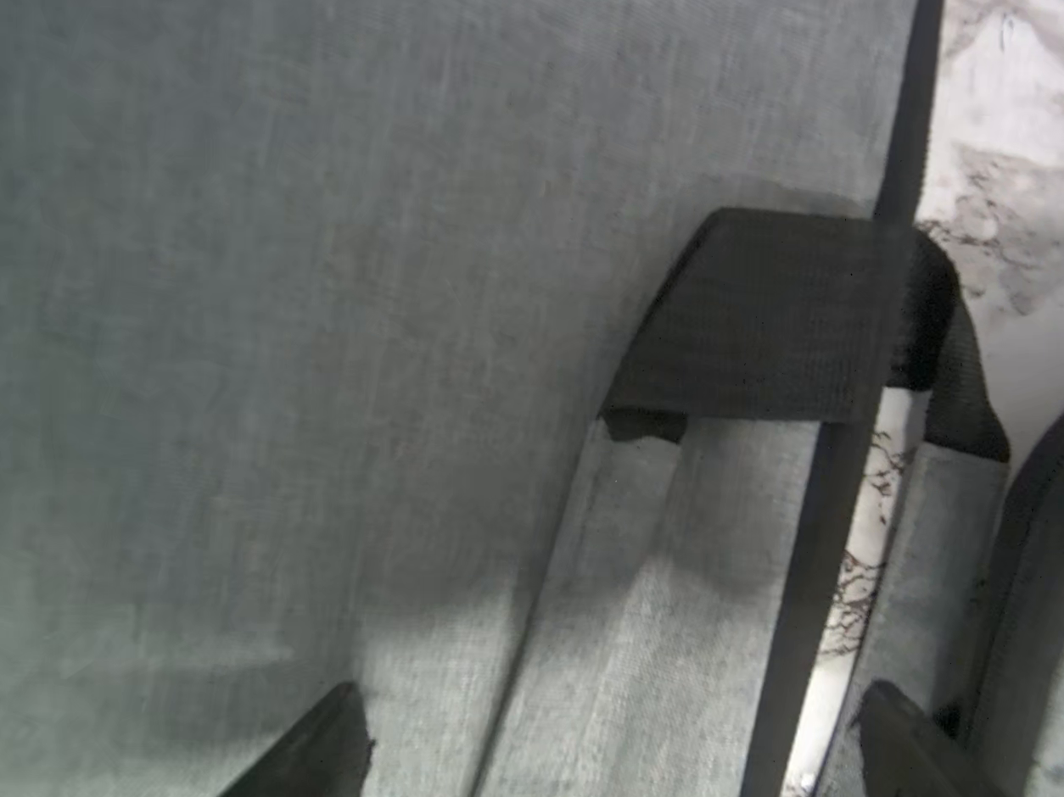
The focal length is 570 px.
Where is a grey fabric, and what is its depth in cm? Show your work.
Location: (953, 483)
Edges: (862, 641), (944, 664)
Apparent size = sqrt((944 - 862)^2 + (664 - 641)^2) = 85 px
True size: about 2.1 cm
Depth = focal length * true size / apparent size = 570 * 2.1 / 85 = 14.1 cm
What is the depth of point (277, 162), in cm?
8.7
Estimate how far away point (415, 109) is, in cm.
9.0
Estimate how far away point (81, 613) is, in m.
0.089
